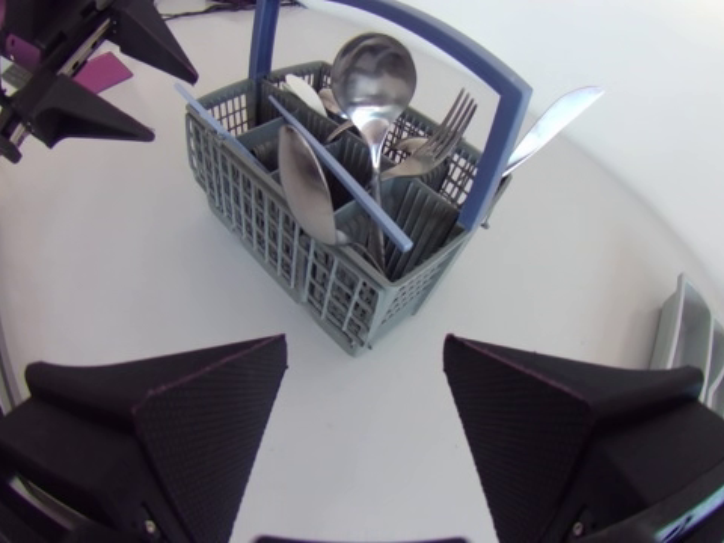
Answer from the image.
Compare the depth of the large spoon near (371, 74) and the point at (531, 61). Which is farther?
The point at (531, 61).
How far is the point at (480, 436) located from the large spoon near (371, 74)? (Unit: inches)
6.1 inches.
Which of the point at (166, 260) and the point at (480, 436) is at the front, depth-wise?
The point at (480, 436).
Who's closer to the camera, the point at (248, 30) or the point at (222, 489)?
The point at (222, 489).
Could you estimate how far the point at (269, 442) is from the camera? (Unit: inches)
8.5 inches.
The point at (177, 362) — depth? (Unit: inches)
2.6 inches.
